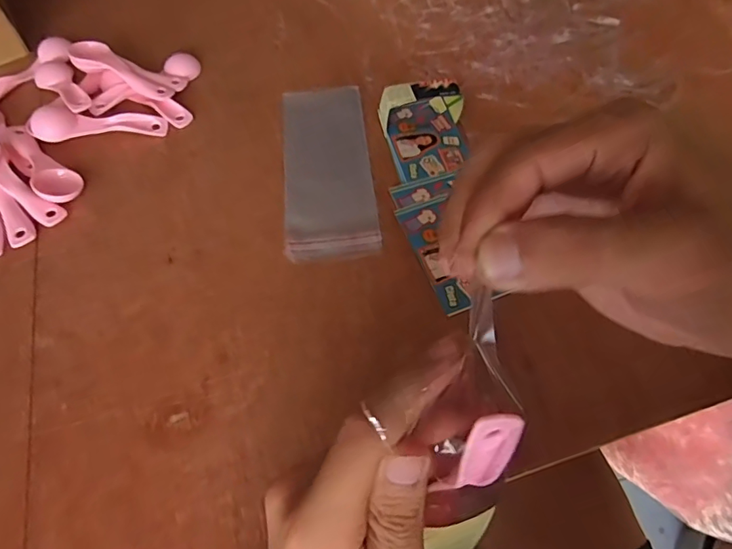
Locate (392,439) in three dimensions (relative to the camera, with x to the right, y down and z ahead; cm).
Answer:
(0.8, 5.3, 15.8)

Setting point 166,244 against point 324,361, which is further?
point 166,244

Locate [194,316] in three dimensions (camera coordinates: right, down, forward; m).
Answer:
(-0.121, 0.029, 0.339)

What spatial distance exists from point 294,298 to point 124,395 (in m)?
0.13

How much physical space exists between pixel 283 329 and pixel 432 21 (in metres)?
0.37

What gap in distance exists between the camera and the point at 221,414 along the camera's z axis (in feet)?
1.00

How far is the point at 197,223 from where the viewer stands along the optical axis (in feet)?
1.25

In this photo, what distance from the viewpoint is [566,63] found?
1.531ft

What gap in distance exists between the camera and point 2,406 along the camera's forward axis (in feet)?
1.01

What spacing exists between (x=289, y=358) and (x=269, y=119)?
23.2 cm

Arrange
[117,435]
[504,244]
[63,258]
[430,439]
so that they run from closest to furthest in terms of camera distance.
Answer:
[504,244], [430,439], [117,435], [63,258]

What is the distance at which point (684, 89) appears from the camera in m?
0.44

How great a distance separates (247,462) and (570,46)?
0.47m

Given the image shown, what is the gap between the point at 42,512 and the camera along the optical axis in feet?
0.91

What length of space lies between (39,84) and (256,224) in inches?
11.79

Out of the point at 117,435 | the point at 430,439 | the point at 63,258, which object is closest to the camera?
the point at 430,439

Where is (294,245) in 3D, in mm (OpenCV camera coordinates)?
(-55, -22, 365)

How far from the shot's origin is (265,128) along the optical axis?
1.415 ft

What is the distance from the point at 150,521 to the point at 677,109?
1.683ft

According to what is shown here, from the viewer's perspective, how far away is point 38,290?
1.164ft

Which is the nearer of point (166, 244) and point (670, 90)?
point (166, 244)

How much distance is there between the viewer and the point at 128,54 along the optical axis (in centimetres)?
48.8

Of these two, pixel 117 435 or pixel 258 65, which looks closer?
pixel 117 435
